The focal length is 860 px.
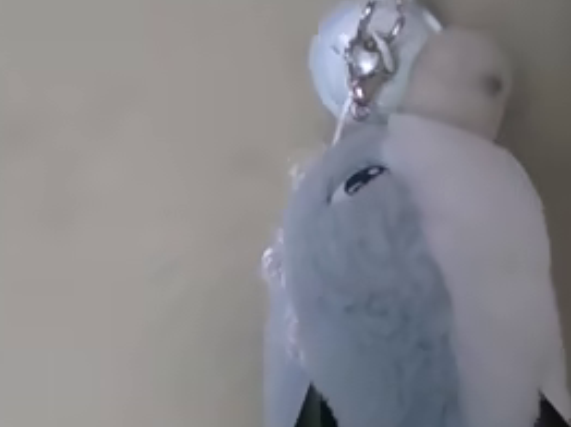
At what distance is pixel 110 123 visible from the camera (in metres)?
0.174

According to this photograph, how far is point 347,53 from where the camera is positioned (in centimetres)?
15.8

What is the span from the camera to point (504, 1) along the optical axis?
0.511 ft

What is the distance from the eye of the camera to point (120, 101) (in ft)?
0.568

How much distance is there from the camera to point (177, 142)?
0.174 metres

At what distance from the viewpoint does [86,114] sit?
0.572ft

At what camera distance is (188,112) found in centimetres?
17.2

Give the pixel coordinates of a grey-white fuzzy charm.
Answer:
(412, 316)

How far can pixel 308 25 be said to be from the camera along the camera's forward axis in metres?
0.167
